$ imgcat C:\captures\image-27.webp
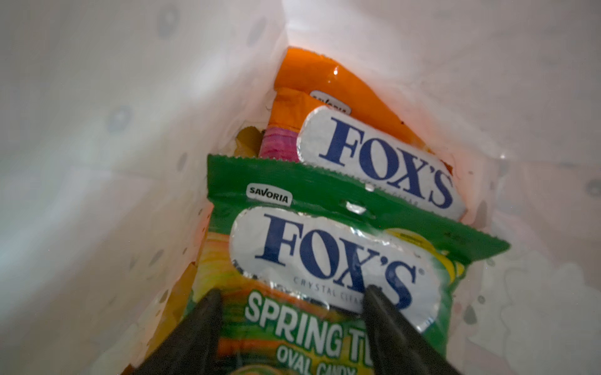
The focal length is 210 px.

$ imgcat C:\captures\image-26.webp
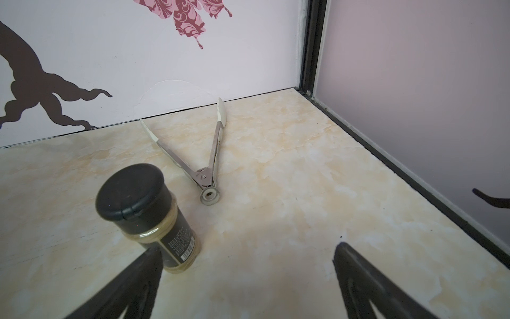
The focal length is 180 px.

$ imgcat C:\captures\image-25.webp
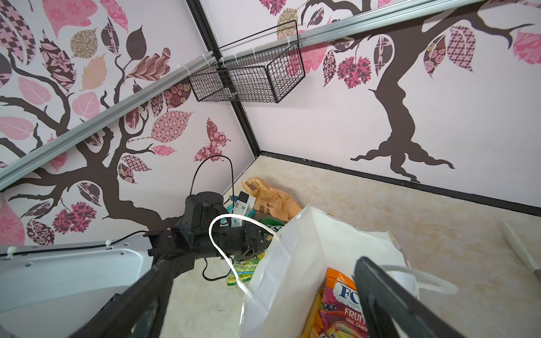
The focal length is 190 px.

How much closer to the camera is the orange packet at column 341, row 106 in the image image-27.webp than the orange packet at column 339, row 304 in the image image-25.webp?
0.255 meters

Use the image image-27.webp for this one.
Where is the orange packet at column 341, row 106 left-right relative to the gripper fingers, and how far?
right 0.027 meters

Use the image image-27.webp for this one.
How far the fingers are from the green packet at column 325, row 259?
0.023 meters

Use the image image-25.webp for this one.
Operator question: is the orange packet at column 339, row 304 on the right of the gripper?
yep

